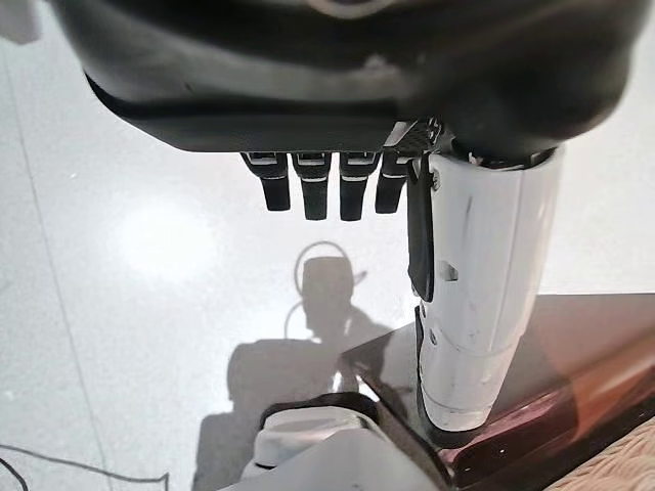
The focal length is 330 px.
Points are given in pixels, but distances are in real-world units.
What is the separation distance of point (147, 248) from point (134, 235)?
3.2 cm

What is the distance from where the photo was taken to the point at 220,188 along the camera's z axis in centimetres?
59.8

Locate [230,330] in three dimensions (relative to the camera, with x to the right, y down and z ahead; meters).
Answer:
(-0.171, 0.147, 0.542)

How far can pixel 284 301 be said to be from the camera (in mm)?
560

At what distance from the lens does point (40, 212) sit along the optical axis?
565 millimetres

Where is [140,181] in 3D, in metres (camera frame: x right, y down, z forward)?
(-0.346, -0.104, 0.591)

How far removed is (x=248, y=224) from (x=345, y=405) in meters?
0.340

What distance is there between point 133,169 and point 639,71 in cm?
104.8

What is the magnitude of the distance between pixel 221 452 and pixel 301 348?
18.7cm

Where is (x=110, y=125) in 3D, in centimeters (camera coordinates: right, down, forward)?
(-41.4, -21.1, 61.1)

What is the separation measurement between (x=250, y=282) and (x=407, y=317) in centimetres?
27.5

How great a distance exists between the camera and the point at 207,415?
0.509 m

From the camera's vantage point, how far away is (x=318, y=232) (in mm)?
593

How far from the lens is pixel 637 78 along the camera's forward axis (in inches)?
27.85

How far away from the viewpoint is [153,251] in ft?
1.850

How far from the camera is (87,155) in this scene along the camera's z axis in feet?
1.951

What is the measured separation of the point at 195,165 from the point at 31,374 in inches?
16.25

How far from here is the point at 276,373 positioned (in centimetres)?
53.2
